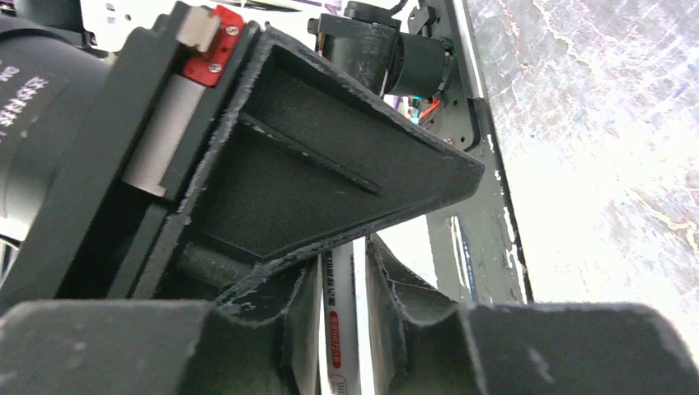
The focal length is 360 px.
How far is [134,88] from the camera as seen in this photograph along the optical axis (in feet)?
0.258

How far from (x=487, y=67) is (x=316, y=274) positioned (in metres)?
0.292

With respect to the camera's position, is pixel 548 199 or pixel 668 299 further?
pixel 548 199

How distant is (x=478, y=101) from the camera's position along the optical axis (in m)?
0.336

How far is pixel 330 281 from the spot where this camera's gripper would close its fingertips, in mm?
31

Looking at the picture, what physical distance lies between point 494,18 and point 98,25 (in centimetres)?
34.3

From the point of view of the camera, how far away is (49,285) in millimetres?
76

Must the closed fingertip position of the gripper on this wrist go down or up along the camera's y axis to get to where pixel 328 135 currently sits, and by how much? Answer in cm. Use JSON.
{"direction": "up", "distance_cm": 3.6}

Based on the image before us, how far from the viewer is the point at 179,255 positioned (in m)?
0.092

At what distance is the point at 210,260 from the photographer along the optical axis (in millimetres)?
97

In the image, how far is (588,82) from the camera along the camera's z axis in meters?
0.241

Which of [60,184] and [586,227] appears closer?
[60,184]

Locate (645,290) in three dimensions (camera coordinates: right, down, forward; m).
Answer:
(0.177, 0.055, 0.210)

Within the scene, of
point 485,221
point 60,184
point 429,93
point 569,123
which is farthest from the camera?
point 429,93

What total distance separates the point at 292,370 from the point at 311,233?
41mm

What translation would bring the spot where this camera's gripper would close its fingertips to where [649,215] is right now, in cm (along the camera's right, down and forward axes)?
(17.9, -0.7, 5.9)

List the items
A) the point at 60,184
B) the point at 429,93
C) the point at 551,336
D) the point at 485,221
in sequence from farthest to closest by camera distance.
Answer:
the point at 429,93 > the point at 485,221 > the point at 60,184 > the point at 551,336

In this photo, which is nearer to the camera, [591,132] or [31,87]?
[31,87]

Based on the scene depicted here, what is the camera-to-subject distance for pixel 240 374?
0.162 ft

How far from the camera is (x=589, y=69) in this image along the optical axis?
0.792ft

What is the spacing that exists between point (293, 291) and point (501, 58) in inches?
12.19

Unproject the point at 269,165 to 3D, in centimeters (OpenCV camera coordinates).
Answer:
(-2.2, -0.9, 10.3)

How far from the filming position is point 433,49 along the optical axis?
1.148ft

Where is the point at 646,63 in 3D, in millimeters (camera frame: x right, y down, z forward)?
(178, -80, 210)

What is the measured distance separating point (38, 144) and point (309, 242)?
0.071 meters

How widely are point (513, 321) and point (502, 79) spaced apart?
326 mm

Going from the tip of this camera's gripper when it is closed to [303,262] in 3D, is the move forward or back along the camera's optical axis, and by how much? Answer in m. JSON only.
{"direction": "back", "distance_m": 0.042}
